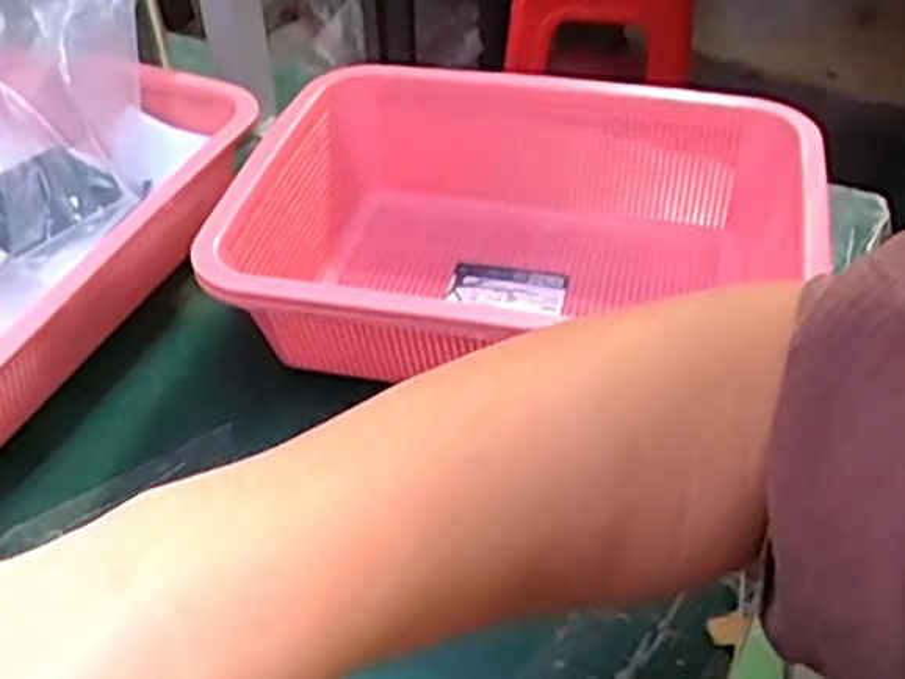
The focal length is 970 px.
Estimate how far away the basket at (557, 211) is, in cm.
53.4
